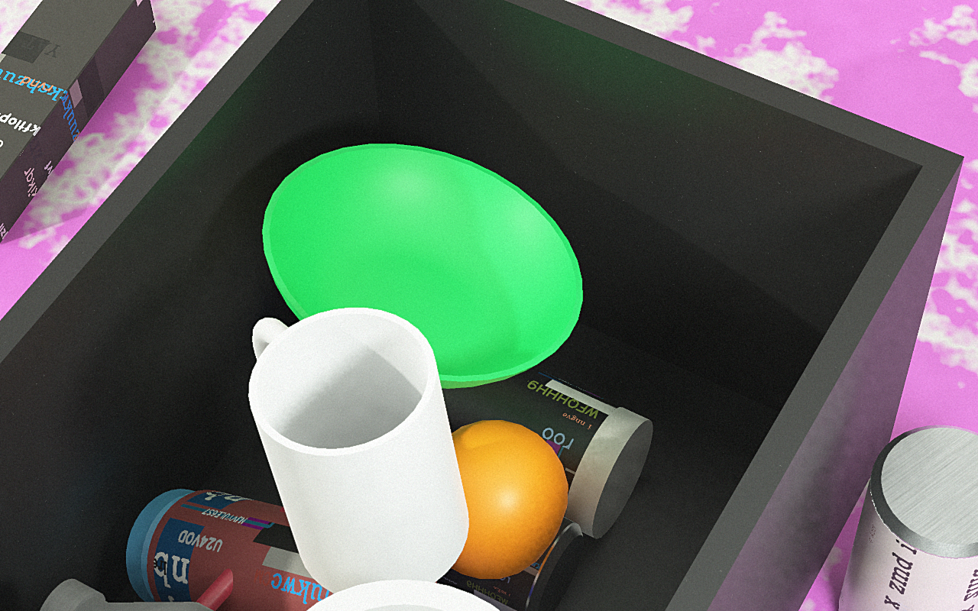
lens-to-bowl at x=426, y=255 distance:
91.9 centimetres
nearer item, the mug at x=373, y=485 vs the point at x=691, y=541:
The mug at x=373, y=485
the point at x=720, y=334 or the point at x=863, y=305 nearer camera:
The point at x=863, y=305
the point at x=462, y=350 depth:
88.3 centimetres
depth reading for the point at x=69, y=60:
112.7 centimetres
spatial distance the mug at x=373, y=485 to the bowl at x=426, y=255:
19.4 centimetres
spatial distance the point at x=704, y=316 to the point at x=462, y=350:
16.1 centimetres
